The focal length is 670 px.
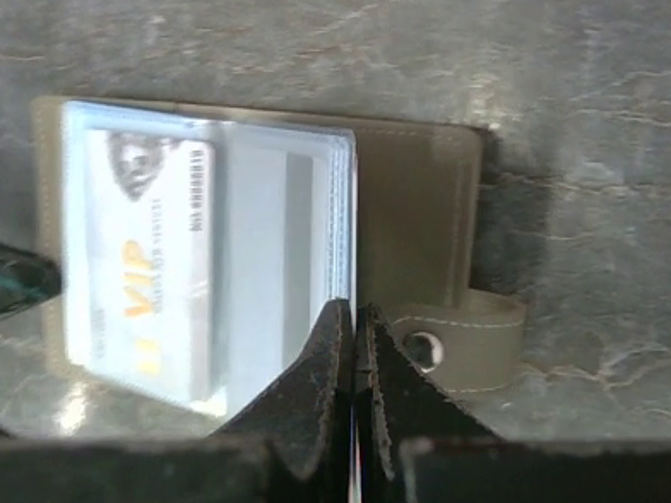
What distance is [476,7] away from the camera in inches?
6.58

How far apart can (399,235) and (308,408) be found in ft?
0.328

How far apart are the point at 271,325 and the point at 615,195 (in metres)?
0.107

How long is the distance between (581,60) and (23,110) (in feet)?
0.674

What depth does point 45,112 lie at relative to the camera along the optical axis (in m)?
0.253

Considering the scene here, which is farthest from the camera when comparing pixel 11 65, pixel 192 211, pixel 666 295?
pixel 11 65

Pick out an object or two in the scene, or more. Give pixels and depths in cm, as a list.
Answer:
- card holder (418, 195): 18.1 cm

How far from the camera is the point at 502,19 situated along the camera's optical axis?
0.165 m

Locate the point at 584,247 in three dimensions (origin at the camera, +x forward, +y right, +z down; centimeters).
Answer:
(16.3, 6.2, -0.1)

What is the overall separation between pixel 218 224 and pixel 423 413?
0.131 metres

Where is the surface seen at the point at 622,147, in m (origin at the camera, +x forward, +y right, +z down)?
(0.155, 0.068, -0.025)

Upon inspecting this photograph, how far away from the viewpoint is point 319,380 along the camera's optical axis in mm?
100

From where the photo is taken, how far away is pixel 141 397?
0.251 metres

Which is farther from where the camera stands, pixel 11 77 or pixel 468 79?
pixel 11 77

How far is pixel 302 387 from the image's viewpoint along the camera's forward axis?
0.098 meters

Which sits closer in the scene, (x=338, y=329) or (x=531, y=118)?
(x=338, y=329)

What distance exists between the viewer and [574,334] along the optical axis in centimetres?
16.8

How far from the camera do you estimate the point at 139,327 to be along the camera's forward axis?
0.227 m
